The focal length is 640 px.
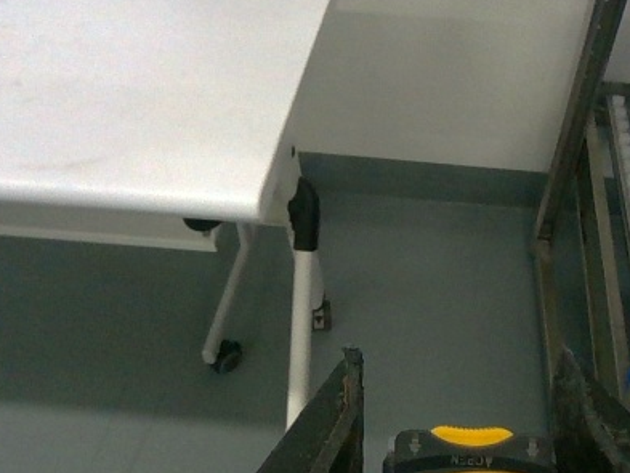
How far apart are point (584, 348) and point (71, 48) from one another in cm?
103.9

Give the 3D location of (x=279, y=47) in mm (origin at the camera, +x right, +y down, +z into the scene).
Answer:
(-34, -194, 668)

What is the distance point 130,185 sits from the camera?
522mm

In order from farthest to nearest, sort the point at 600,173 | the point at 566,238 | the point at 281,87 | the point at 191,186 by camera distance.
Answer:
the point at 566,238
the point at 600,173
the point at 281,87
the point at 191,186

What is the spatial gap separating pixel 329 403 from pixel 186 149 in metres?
0.488

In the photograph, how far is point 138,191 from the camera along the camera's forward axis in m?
0.517

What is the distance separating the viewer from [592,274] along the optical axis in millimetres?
1065

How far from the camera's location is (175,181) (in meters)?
0.521

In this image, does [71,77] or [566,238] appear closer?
[71,77]

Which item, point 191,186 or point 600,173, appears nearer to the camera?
point 191,186

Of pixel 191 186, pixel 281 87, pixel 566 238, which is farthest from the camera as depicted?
pixel 566 238

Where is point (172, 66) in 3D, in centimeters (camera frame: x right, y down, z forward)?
(-13.6, -16.5, 64.6)

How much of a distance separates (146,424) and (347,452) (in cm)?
120.3

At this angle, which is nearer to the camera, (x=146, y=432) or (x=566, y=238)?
(x=146, y=432)

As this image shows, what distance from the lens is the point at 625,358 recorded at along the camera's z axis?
2.958ft

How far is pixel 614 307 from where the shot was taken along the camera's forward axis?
37.70 inches

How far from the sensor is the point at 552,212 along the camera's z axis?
4.271 feet

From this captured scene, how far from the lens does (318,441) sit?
0.075 m

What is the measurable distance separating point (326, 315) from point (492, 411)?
0.371 metres

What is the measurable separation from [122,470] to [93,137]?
760 mm

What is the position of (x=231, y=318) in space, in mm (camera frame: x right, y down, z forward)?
(-165, 167, 1352)

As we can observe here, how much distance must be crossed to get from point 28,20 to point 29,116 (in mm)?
183

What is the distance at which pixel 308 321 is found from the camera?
940mm
